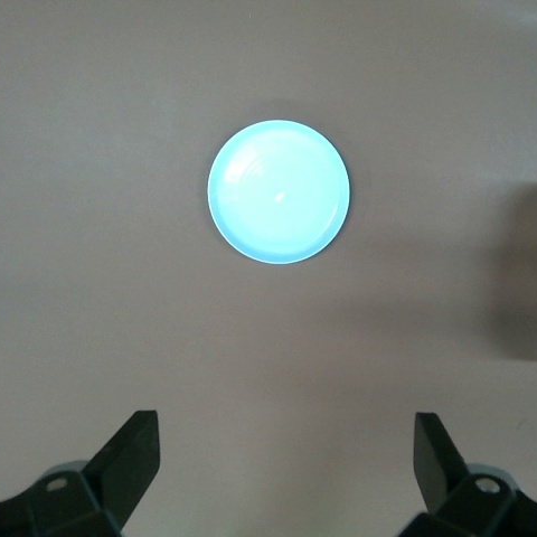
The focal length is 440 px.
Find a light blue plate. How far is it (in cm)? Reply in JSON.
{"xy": [279, 181], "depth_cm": 57.6}
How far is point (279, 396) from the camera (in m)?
0.64
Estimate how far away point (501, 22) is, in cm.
55.5
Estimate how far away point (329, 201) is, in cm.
58.1
